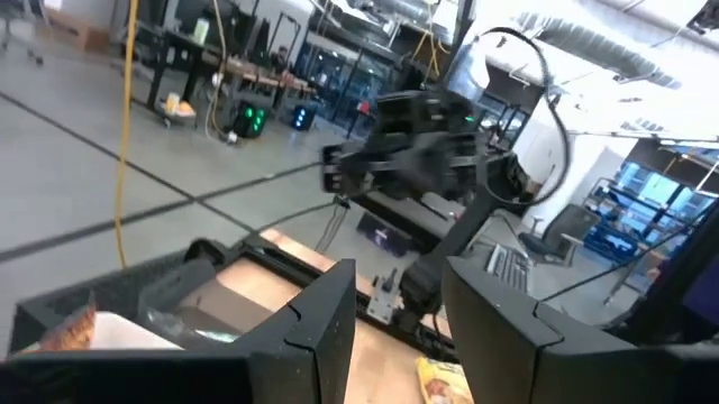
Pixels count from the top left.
Question: Quick one: the spot at (x=157, y=53) nearer the lens than the spot at (x=23, y=276)?
Answer: nope

Question: I'd like the distance from the camera to the spot at (x=544, y=117). A rough figure will do.
Answer: 4.6 m

Question: Depth reading at the spot at (x=561, y=237)? A rough figure will do.
Answer: 4.1 m

Question: what depth is the spot at (x=440, y=25) at
A rough figure will do.
Answer: 4.6 m

